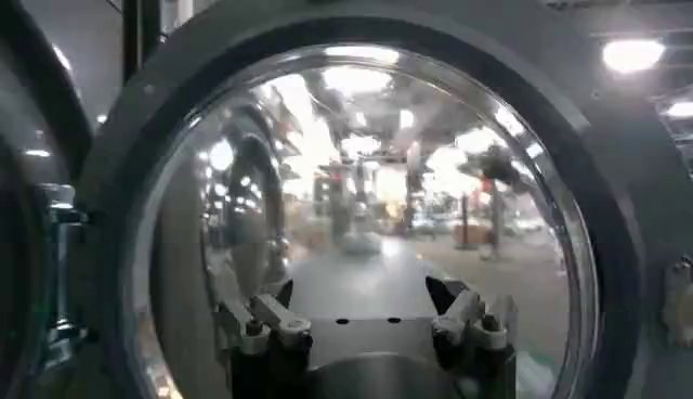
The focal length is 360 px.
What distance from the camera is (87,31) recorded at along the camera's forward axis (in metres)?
0.37

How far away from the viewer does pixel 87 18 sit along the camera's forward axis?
368 millimetres

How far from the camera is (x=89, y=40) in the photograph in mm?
369
